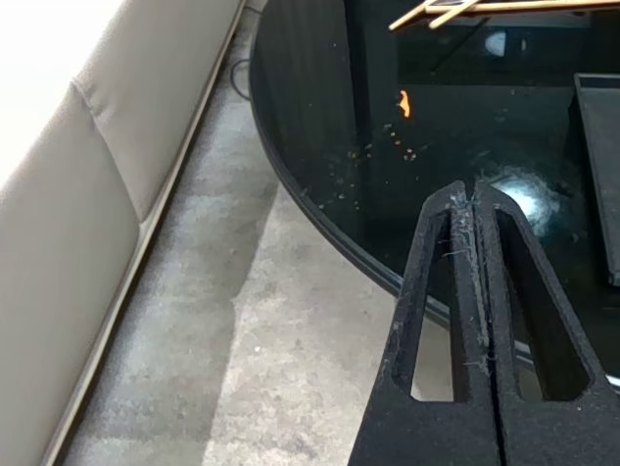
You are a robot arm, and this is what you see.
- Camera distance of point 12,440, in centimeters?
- about 70.6 cm
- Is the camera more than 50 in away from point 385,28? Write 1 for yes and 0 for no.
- 0
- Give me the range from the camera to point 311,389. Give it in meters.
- about 0.927 m
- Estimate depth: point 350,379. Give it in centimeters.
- about 93.0 cm
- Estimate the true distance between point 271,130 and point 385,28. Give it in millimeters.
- about 210 mm
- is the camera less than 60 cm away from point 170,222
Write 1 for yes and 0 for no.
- 0
